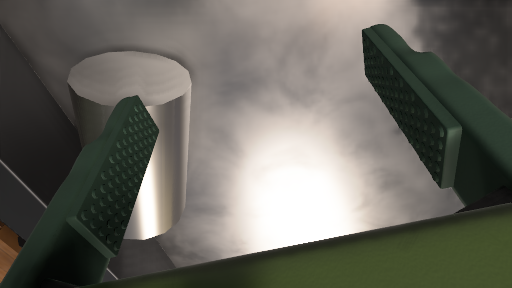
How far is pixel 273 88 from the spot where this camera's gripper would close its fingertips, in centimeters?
9.7

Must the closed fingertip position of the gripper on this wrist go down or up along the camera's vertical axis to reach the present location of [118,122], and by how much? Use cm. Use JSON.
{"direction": "down", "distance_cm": 1.8}

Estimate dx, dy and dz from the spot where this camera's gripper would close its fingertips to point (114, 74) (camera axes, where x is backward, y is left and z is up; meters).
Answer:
(-0.045, 0.082, 0.015)

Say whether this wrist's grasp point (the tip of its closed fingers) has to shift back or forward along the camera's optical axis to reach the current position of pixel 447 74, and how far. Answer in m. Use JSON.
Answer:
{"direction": "back", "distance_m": 0.054}

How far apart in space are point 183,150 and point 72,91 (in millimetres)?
75

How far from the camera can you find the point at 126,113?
132 millimetres

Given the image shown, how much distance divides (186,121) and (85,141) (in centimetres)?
6.1

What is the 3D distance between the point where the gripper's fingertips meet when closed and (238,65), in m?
0.09

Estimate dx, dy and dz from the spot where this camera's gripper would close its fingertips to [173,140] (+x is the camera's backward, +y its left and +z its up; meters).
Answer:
(-0.055, 0.050, -0.025)

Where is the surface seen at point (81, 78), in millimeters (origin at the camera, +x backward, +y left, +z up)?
(-180, 99, 37)

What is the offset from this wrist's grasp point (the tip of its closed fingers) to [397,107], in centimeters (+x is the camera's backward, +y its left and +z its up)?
(3.6, -5.1, -1.5)

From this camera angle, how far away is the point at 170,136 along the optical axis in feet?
0.64

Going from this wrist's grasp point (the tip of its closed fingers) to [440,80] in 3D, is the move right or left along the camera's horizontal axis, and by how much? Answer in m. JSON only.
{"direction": "right", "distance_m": 0.054}

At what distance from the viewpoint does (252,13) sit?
0.668 feet

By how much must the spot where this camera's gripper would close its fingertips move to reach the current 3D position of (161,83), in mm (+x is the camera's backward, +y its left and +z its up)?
(-47, 55, 9)

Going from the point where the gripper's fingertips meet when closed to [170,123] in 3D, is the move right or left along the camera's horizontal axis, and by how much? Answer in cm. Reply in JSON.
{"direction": "left", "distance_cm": 4.8}

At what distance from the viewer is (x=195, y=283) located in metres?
0.05

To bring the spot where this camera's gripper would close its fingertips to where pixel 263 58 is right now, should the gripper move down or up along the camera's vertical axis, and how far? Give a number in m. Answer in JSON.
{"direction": "up", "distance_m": 0.033}

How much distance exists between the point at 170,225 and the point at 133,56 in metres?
0.13

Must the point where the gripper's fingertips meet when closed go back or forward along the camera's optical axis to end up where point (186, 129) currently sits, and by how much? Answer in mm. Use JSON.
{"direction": "forward", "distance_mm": 69}
